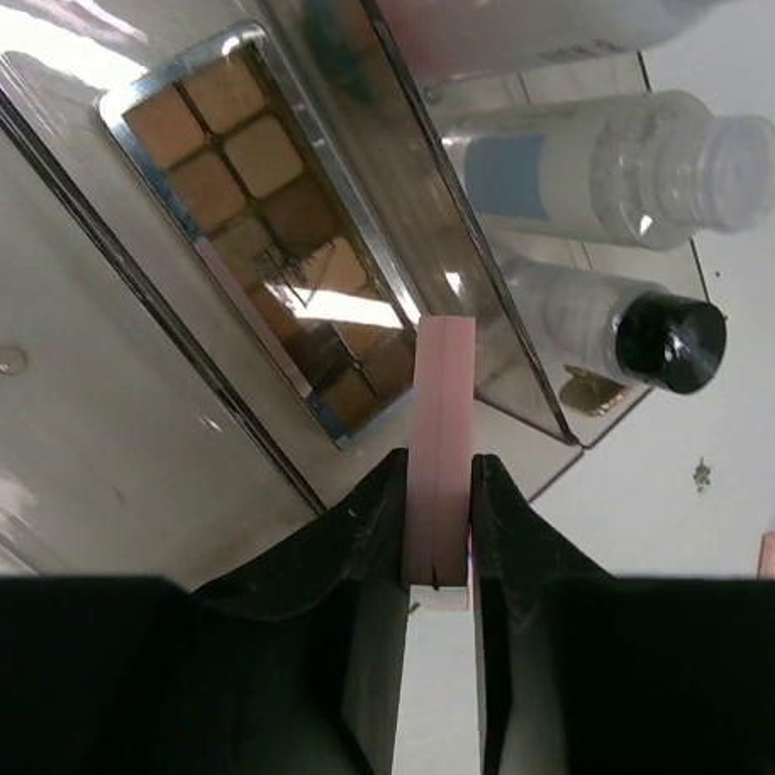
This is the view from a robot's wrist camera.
Determine how far the end effector tips are from the blue label at x=501, y=165. Report lengths in millimeters.
97 millimeters
Project the fingertip-to-brown palette at x=219, y=131 vector onto the approach axis: how long is it, in millimeters?
94 millimeters
Can you confirm the brown palette at x=219, y=131 lies to the right of the end effector?
no
